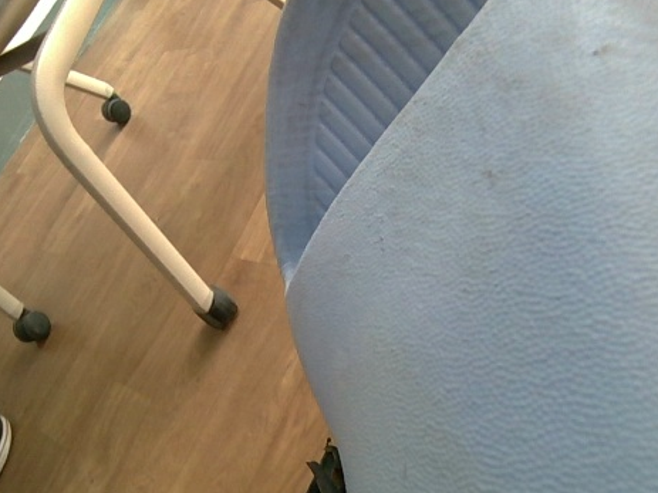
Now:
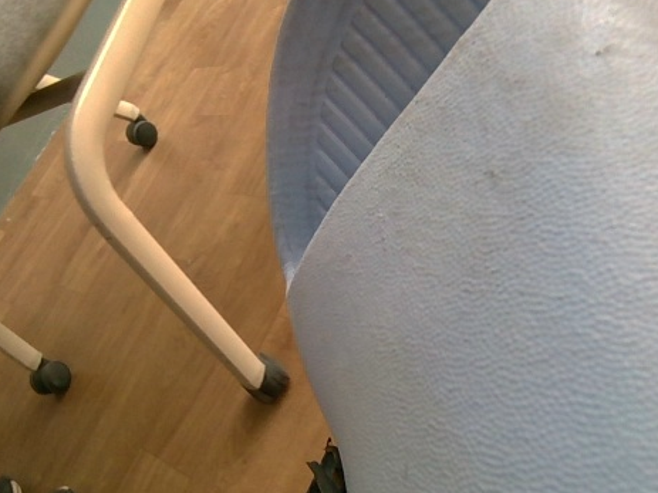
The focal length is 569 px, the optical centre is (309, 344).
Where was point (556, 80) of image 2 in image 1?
moved
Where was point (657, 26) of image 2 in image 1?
moved
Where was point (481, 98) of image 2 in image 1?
moved
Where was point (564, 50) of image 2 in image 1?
moved
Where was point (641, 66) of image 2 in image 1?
moved
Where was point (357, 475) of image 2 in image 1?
on the gripper
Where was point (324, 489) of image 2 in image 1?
on the gripper
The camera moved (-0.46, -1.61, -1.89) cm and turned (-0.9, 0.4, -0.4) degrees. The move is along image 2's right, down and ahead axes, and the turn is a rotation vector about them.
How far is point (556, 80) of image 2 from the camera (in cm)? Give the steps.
Same point in image 1: it moved, so can't triangulate
Depth: about 6.2 cm
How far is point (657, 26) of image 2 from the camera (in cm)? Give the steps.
Same point in image 1: it moved, so can't triangulate
Depth: about 6.2 cm
